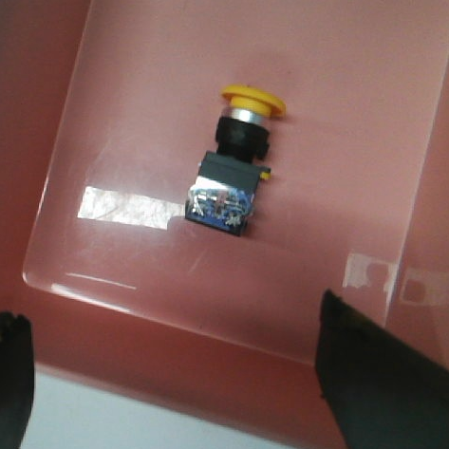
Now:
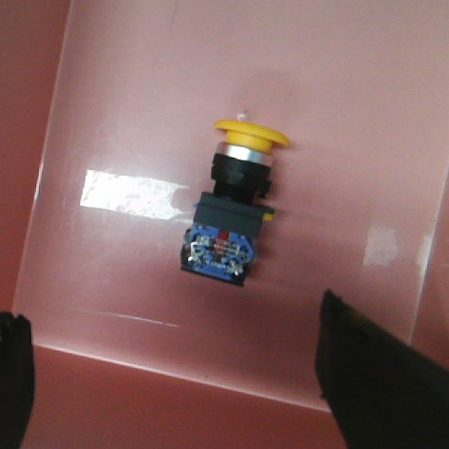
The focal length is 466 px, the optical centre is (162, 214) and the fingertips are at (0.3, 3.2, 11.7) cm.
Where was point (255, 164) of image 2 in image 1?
[256, 126]
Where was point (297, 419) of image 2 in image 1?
[288, 370]
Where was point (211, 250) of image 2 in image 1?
[212, 202]
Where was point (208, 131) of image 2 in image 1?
[214, 101]
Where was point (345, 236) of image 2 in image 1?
[332, 202]
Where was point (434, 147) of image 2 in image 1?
[415, 127]
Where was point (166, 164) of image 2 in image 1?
[175, 128]
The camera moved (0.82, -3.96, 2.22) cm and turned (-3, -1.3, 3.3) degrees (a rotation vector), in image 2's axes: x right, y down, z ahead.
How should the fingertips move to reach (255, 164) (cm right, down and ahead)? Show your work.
In image 1: (256, 126)
Lens distortion: small
Without the rotation = (256, 126) rotated by (3, 1.3, -3.3) degrees = (262, 94)
Shift in y = 94 - 164 = -70 px
Pixels from centre = 94 - 214 = -120 px
Depth = (focal length * move down - pixels from centre * move ahead) / shift = (466 * (-3.96) - (-120) * 2.22) / (-70) = (-1845.36 - (-266.4)) / (-70) = -1578.96 / (-70) = 22.6 cm
Right of the camera = (x - centre x) * depth / focal length = (255 - 162) * 22.6 / 466 = 4.5 cm
Down from the camera = (y - centre y) * depth / focal length = (164 - 214) * 22.6 / 466 = -2.4 cm
Offset = (right, down, depth) - fingertips = (4.5, -2.4, 22.6) - (0.3, 3.2, 11.7) = (4.2, -5.6, 10.9) cm
If I closed now, would that point be between the fingertips? no
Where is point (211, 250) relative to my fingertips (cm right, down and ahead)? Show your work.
In image 1: (212, 202)
Lens distortion: small
Without the rotation = (212, 202) rotated by (3, 1.3, -3.3) degrees = (221, 174)
Shift in y = 174 - 250 = -76 px
Pixels from centre = 174 - 214 = -40 px
Depth = (focal length * move down - pixels from centre * move ahead) / shift = (466 * (-3.96) - (-40) * 2.22) / (-76) = (-1845.36 - (-88.8)) / (-76) = -1756.56 / (-76) = 23.1 cm
Right of the camera = (x - centre x) * depth / focal length = (211 - 162) * 23.1 / 466 = 2.4 cm
Down from the camera = (y - centre y) * depth / focal length = (250 - 214) * 23.1 / 466 = 1.8 cm
Offset = (right, down, depth) - fingertips = (2.4, 1.8, 23.1) - (0.3, 3.2, 11.7) = (2.1, -1.4, 11.4) cm
If I closed now, would that point be between the fingertips? no
